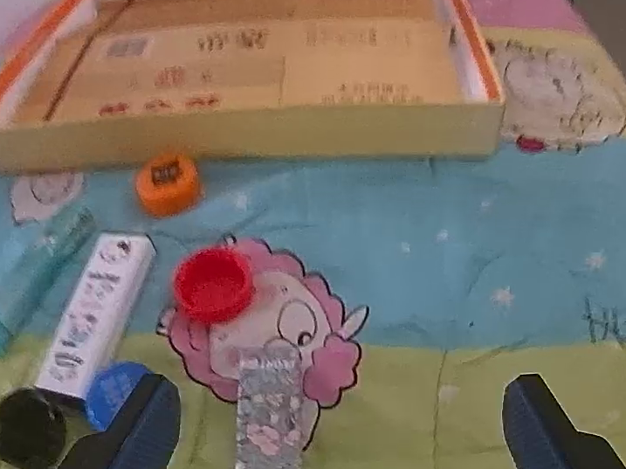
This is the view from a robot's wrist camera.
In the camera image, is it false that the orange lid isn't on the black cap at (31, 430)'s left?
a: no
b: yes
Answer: a
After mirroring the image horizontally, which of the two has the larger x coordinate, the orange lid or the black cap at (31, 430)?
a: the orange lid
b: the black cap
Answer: b
